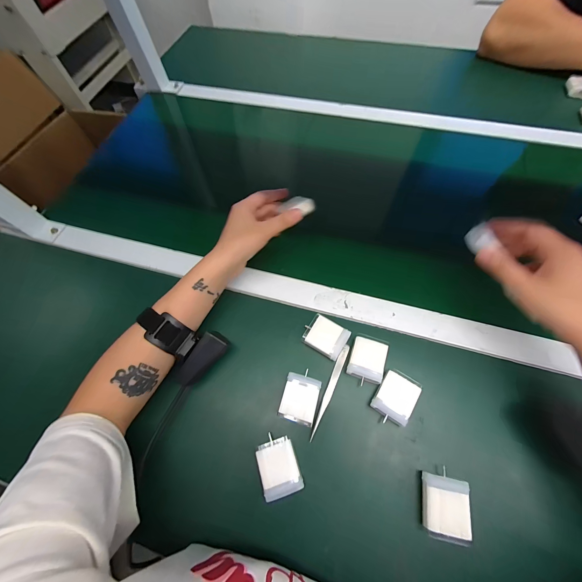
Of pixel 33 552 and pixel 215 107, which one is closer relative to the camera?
pixel 33 552

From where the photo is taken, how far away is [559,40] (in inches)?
22.04

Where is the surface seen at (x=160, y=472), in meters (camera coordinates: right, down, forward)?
(-0.145, 0.201, 0.295)

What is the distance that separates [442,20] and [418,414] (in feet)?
5.68

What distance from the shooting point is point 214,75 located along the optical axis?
78.0 cm

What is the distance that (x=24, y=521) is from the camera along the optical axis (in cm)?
17.5

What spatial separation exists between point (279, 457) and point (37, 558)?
19.0cm

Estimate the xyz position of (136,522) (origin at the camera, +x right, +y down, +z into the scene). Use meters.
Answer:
(-0.155, 0.233, 0.267)

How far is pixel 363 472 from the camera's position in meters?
0.30

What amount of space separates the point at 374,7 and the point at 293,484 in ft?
6.13

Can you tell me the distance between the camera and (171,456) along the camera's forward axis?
30.2 cm

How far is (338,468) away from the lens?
29.9 cm

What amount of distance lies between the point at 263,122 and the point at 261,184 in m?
0.46

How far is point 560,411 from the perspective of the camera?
0.866 ft

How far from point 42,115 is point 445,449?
1952mm

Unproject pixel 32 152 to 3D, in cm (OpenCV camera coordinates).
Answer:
(-80.1, -42.9, 82.5)

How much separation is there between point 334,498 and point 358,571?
59mm

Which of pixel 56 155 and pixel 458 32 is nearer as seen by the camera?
pixel 56 155

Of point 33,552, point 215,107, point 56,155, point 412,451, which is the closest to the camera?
point 33,552

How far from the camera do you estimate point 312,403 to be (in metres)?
0.31

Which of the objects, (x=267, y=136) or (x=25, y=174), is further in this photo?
(x=267, y=136)

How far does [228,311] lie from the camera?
0.35 metres

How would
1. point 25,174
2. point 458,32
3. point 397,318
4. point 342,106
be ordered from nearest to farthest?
point 397,318, point 342,106, point 25,174, point 458,32
